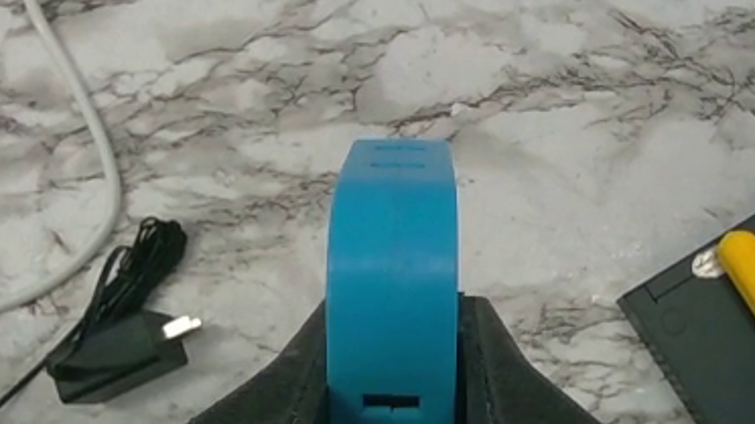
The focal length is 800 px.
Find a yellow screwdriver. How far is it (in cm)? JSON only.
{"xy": [749, 266], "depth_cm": 33.2}
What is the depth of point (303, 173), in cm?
40.1
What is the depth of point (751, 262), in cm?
33.2
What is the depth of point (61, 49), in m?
0.427
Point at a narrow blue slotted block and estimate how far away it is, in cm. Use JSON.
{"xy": [392, 236], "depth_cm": 9.7}
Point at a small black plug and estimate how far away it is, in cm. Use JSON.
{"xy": [136, 349], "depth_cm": 35.5}
